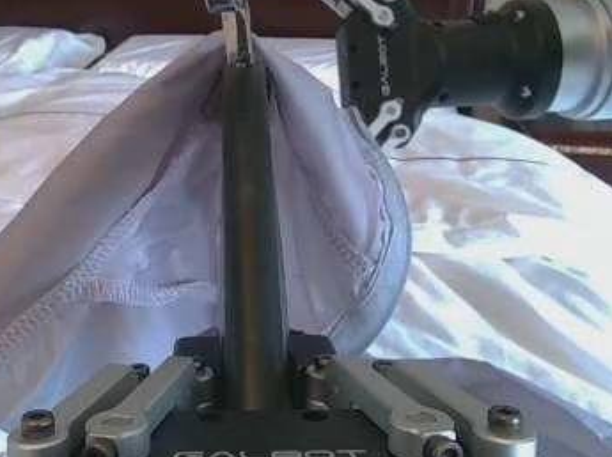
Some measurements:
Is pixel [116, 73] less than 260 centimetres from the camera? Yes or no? Yes
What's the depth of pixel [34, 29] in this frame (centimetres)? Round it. From where the picture was taken, pixel [34, 29] is about 173 centimetres away.
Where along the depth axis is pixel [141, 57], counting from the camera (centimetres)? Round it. The distance between the lens and pixel [141, 57] is 142 centimetres.
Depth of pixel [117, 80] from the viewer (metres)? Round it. Measured from the camera, pixel [117, 80] is 1.15 metres away.
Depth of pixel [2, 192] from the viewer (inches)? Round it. In this image, the depth of pixel [2, 192] is roughly 32 inches.
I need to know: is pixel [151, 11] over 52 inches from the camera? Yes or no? Yes
